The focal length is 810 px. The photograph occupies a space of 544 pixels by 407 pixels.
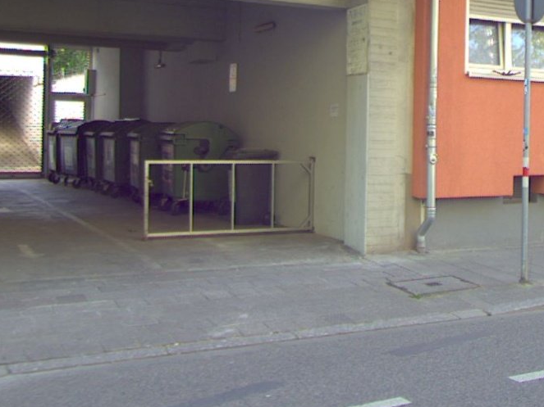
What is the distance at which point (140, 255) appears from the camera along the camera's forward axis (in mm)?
8726

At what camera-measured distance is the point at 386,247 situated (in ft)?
31.1

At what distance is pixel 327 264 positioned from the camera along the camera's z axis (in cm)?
868

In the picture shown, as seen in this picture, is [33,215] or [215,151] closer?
[33,215]

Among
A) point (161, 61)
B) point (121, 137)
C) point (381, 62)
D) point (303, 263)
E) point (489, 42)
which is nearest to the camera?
point (303, 263)

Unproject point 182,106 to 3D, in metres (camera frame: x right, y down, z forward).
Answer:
(-1.72, -1.85, 16.03)

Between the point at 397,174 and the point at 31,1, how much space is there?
6.58 m

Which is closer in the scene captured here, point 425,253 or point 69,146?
point 425,253

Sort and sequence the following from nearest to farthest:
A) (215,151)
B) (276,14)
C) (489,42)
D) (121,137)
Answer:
(489,42) → (276,14) → (215,151) → (121,137)

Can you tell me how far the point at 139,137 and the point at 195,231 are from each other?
13.3ft

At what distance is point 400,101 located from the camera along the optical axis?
9.45m

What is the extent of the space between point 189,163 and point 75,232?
2.81 m

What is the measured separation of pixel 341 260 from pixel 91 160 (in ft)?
30.4

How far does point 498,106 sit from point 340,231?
98.3 inches

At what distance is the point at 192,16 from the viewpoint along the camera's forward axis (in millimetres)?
13676

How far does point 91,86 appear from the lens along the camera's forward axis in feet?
69.4

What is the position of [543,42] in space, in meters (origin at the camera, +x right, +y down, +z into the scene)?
(3.81, -2.16, 10.87)

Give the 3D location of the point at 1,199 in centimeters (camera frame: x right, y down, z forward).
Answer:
(-455, -10, 1446)

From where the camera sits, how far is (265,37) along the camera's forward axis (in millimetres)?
12220

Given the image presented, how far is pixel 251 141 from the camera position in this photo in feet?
41.8

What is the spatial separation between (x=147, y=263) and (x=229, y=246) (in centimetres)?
112

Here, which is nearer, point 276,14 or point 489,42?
point 489,42

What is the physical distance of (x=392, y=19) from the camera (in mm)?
9318
